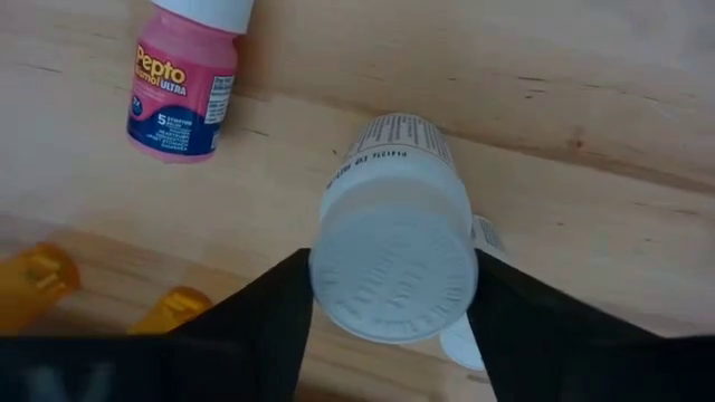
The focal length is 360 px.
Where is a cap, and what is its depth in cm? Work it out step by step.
Pixel: (394, 275)
Opposite edges: (311, 274), (476, 274)
Size in the image = 476 - 311 = 165 px
True size ≈ 4.1 cm
Distance = focal length × true size / size in the image = 360 × 4.1 / 165 = 8.9 cm
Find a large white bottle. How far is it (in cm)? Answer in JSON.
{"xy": [391, 240], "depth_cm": 8.7}
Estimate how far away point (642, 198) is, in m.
0.163
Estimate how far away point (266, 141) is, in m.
0.181
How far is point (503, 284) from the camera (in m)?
0.080
